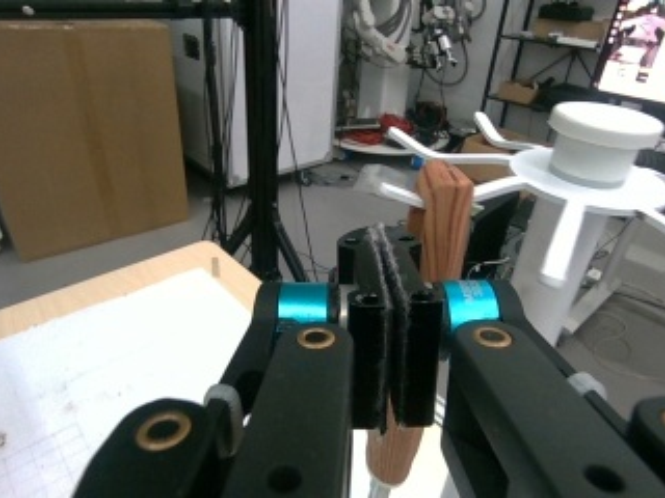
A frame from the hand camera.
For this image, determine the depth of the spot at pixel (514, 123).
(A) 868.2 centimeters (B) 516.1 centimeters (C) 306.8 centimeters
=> (C)
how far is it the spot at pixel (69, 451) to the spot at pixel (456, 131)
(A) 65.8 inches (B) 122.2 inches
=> (B)
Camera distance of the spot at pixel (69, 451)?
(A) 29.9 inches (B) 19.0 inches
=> (B)
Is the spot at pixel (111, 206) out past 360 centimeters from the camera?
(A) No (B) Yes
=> (A)
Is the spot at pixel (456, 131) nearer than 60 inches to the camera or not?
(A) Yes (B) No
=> (B)
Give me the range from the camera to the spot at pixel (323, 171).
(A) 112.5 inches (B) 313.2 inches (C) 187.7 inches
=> (A)
